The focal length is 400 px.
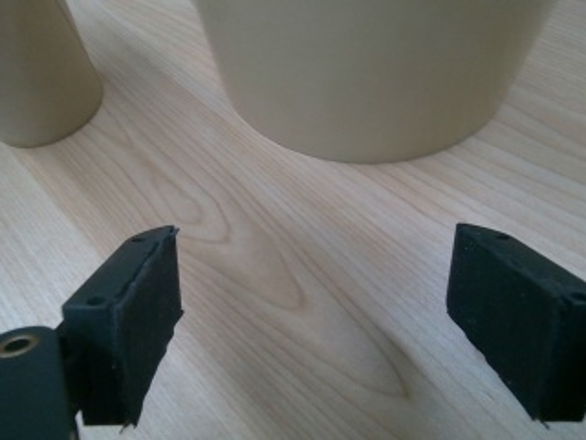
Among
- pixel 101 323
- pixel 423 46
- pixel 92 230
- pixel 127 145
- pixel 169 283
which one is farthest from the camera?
pixel 127 145

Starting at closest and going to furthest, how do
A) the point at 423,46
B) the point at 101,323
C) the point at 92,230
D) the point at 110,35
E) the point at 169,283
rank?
the point at 101,323, the point at 169,283, the point at 423,46, the point at 92,230, the point at 110,35

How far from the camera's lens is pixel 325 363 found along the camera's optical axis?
0.120 m

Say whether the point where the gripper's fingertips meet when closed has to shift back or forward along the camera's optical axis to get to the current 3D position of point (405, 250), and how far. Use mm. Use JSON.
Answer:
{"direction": "forward", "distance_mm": 26}

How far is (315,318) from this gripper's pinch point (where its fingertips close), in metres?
0.029

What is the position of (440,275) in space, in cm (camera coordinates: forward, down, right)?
(13.4, 1.9, 4.9)

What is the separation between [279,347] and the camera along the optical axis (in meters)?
0.124

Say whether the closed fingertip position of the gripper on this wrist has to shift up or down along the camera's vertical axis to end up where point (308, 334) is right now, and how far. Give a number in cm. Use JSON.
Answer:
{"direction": "down", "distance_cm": 2.9}

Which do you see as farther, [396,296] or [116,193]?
[116,193]

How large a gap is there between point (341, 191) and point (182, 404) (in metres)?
0.091

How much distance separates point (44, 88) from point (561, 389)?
7.30 inches

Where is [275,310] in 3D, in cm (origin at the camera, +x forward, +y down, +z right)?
(13.0, 2.9, -0.6)

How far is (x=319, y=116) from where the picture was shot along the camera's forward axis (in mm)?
142

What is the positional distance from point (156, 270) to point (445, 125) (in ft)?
0.390

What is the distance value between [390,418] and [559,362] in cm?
6.0

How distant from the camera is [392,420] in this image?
11.2 cm

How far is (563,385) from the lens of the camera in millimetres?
66

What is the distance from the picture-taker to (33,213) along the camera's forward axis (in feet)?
0.504

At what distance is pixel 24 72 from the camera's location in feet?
0.474

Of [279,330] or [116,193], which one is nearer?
[279,330]

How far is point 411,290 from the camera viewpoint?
13.1 cm

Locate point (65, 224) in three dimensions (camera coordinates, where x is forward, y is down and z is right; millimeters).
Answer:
(150, 2, -88)

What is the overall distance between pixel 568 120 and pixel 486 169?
4.6cm

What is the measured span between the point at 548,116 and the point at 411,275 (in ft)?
0.318

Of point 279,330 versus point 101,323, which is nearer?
point 101,323

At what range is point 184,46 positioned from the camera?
20.4cm

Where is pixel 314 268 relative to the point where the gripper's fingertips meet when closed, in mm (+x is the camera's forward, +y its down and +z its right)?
(24, 10, 2)
